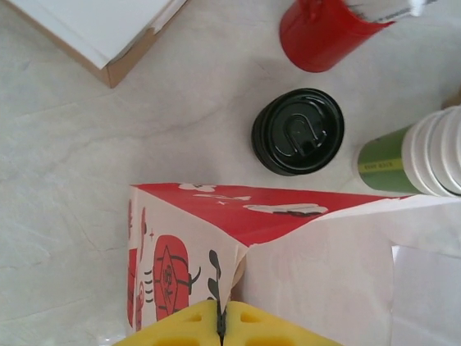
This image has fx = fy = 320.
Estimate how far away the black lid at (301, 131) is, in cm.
33.3
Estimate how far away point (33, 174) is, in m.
0.327
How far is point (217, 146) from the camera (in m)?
0.376
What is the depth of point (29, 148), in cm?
32.7
